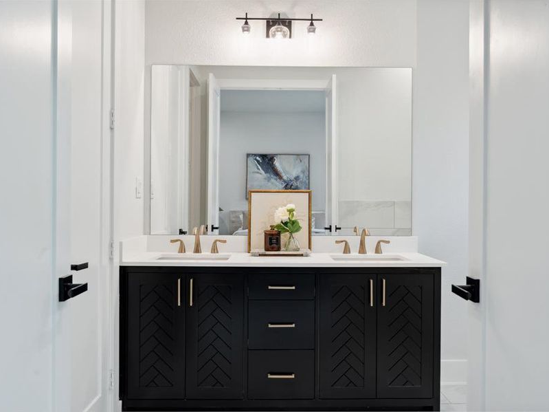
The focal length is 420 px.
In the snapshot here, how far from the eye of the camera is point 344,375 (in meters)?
2.25

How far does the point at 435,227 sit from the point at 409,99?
867 mm

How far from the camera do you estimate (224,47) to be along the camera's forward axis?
9.07 feet

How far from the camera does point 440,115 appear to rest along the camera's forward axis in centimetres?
276

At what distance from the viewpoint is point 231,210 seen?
9.04 feet

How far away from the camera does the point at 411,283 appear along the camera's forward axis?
7.47 ft

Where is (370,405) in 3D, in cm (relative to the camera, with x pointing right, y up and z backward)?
(52, -108, -225)

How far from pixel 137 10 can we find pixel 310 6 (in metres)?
1.11

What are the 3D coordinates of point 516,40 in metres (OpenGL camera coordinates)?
(0.56, 0.38, -0.95)

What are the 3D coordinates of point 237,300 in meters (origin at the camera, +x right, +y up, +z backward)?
(-0.20, -0.51, -2.27)

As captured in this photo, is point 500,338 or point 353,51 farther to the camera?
point 353,51

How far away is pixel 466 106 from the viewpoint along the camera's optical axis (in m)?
2.75

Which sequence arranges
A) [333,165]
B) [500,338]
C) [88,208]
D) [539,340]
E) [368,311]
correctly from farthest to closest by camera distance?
[333,165] > [368,311] > [88,208] > [500,338] > [539,340]

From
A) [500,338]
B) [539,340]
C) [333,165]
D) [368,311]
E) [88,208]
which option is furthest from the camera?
[333,165]

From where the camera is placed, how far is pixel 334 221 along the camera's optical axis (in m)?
2.75

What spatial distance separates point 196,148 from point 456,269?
6.27ft

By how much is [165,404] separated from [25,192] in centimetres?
172

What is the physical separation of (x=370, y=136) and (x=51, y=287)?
2.18m

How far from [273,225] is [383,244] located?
2.40ft

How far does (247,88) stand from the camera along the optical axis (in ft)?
9.08

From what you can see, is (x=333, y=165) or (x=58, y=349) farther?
(x=333, y=165)

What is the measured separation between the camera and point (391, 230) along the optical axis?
2736 mm

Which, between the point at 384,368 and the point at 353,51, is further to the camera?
the point at 353,51
